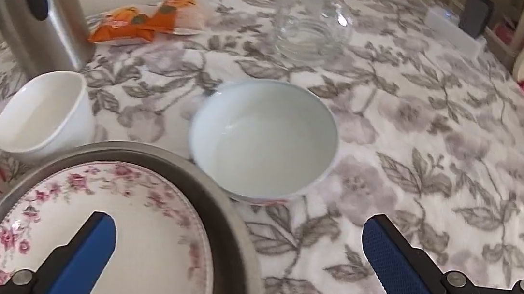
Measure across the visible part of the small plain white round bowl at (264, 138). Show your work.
Physical span ≈ 10.9 cm
Opposite edges: (217, 91), (312, 185)
Apparent span = √((312 - 217)² + (185 - 91)²) = 134 px
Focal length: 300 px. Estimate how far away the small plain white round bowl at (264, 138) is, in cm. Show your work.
Depth = focal length · physical span / apparent span = 300 · 10.9 / 134 = 24.4 cm
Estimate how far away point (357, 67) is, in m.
0.34
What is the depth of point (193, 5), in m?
0.39
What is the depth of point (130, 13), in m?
0.40
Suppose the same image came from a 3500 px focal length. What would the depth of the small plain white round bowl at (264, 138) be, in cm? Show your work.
Depth = focal length · physical span / apparent span = 3500 · 10.9 / 134 = 284.7 cm
